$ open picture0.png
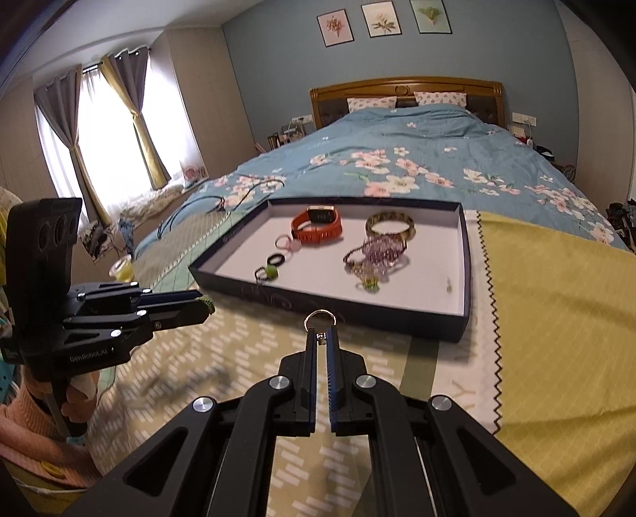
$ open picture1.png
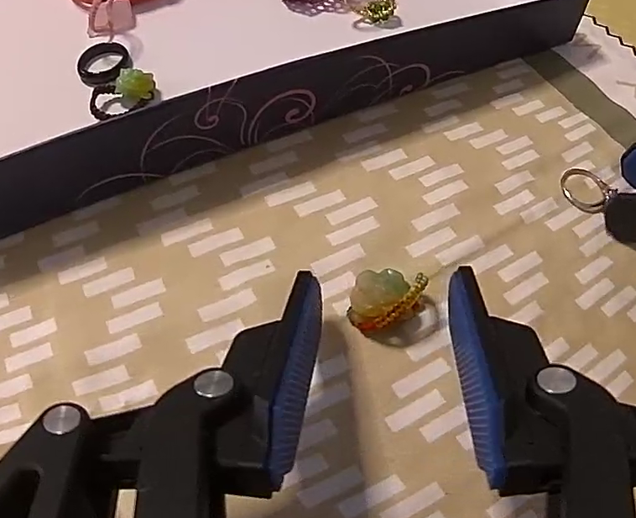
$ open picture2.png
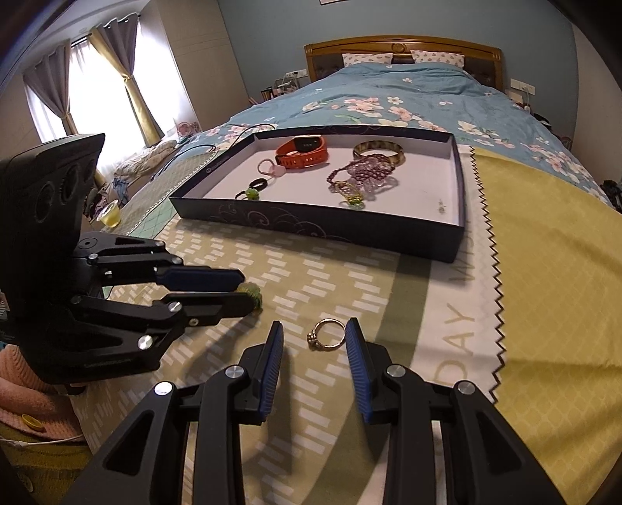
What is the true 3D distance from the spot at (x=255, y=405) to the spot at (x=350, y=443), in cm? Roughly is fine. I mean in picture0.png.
10 cm
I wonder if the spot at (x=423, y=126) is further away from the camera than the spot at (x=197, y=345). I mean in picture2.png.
yes
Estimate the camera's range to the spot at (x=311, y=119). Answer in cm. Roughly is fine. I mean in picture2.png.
56 cm
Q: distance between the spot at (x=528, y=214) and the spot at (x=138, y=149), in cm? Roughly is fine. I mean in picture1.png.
13 cm
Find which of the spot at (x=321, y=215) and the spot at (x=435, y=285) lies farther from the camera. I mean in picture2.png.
the spot at (x=321, y=215)
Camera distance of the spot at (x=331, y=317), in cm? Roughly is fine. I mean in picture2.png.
14 cm
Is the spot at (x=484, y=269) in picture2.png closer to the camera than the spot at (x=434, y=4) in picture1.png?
yes
